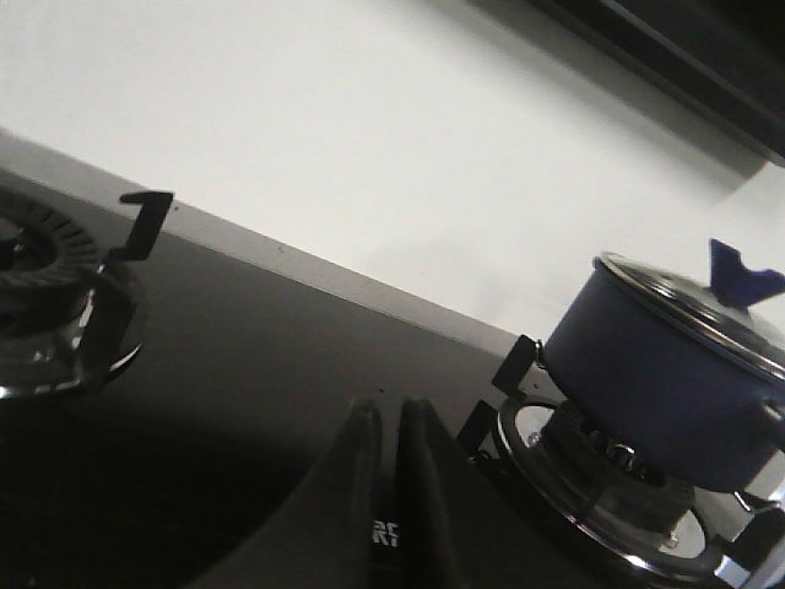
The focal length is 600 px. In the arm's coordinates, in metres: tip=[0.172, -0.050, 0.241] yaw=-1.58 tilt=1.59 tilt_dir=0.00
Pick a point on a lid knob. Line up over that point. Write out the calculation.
Lid knob: pixel (739, 274)
Going straight down, the gripper lands: below the picture
Error right in the picture ≈ 0.224 m
Error up in the picture ≈ 0.258 m
Picture right, in the arm's axes = (cos(yaw), sin(yaw)) = (cos(-1.58), sin(-1.58)) = (-0.009, -1.000)
Picture up, in the arm's axes = (-sin(yaw), cos(yaw)) = (1.000, -0.009)
Move = error right × picture right + error up × picture up = 0.224 × (-0.009, -1.000) + 0.258 × (1.000, -0.009) = (0.256, -0.226) m
Goal = tip + move = (0.172, -0.050) + (0.256, -0.226) = (0.428, -0.276) m
Distance to move = √(0.256² + (-0.226)²) = 0.341 m
Lined up before the move (within 0.02 m)? 0.341 ≥ 0.02, so no
